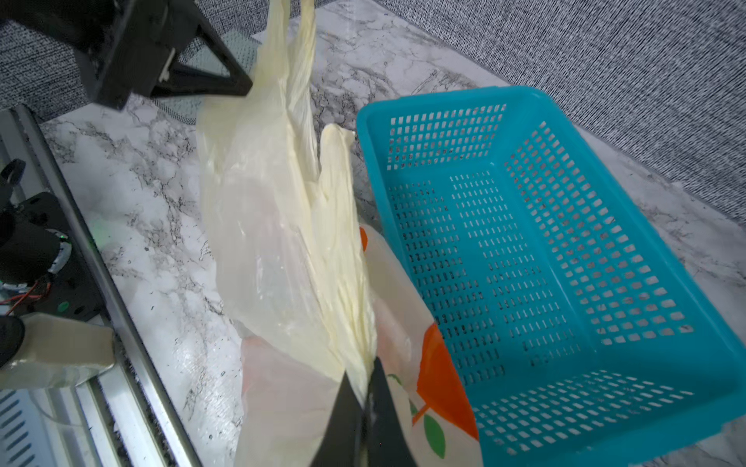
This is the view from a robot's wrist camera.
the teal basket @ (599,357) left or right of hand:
Right
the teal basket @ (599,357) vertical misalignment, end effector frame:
Down by 172mm
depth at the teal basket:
303mm
